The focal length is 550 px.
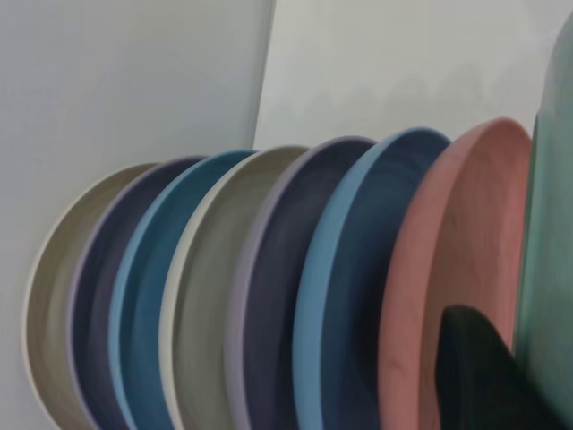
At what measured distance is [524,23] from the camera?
38.3cm

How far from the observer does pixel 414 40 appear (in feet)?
1.396

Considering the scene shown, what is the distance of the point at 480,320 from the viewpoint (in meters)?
0.120

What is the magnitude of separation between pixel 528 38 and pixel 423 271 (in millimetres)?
264

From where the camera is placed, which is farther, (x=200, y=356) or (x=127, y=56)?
(x=127, y=56)

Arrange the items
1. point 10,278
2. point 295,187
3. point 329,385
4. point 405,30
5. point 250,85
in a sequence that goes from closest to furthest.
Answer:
point 329,385, point 295,187, point 10,278, point 405,30, point 250,85

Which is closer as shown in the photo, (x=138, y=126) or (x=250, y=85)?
(x=138, y=126)

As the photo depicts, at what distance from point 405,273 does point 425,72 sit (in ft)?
0.864

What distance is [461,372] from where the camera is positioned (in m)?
0.101

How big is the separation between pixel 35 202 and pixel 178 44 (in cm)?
17.4

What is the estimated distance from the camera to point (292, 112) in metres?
0.482

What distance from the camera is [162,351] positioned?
25.7 centimetres

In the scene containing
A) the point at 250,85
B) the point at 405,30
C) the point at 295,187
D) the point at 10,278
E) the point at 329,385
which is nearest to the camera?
the point at 329,385

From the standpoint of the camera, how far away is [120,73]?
0.427 m

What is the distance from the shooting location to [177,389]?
259 millimetres

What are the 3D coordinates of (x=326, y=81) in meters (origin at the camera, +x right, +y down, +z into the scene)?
(0.029, -0.120, 0.467)

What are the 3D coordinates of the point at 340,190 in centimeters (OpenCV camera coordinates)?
(2.0, -1.3, 23.3)

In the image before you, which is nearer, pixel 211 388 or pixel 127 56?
pixel 211 388

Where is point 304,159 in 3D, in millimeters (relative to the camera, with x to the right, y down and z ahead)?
(6, -30, 266)

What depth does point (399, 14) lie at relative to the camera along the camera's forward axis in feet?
1.431

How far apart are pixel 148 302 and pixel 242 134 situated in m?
0.264

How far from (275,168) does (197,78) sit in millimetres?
205

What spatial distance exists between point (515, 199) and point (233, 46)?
0.984ft
